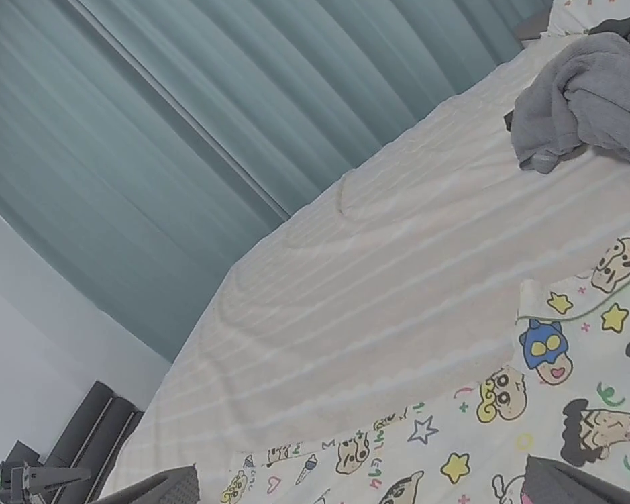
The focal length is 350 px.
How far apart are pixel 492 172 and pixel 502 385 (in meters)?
0.394

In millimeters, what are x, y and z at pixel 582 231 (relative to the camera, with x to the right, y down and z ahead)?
(268, -28, 292)

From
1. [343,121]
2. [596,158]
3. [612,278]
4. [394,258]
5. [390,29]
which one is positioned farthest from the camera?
[343,121]

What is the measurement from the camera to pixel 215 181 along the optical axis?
172.0 centimetres

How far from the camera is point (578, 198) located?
330mm

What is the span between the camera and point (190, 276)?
2.043m

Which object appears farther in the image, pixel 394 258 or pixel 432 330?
pixel 394 258

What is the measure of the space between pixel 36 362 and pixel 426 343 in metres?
2.579

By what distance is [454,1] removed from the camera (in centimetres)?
117.7

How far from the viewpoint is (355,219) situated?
0.820 m

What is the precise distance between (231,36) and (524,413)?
1649 mm

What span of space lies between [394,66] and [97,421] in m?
2.649

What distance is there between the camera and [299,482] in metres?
0.316

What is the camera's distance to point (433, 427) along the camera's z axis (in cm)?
25.5

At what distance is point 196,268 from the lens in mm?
2002

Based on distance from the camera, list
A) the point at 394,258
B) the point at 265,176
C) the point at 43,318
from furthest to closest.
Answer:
the point at 43,318 → the point at 265,176 → the point at 394,258

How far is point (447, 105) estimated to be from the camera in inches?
42.99

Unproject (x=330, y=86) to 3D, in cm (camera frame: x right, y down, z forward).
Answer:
(5.5, -70.1, 141.8)

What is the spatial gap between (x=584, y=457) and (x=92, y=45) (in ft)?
7.073

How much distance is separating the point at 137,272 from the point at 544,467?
2352mm

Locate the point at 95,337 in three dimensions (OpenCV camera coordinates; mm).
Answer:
(-1581, 567, 2231)

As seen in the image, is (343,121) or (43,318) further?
(43,318)

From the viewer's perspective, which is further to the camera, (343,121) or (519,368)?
(343,121)
